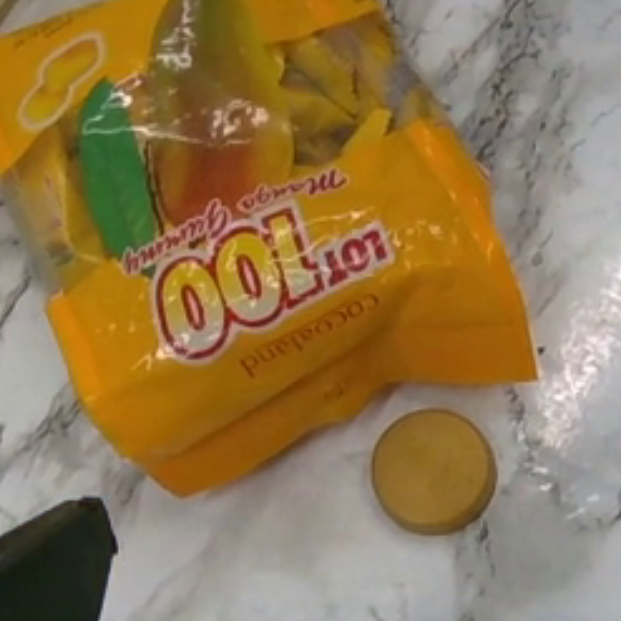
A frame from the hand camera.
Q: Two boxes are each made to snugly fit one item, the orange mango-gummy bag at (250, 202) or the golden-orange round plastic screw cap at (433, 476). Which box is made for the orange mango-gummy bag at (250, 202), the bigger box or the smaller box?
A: The bigger box
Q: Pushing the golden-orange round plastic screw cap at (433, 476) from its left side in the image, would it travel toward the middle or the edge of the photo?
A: The edge
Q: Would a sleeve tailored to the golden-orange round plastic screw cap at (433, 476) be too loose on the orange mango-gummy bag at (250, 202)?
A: No
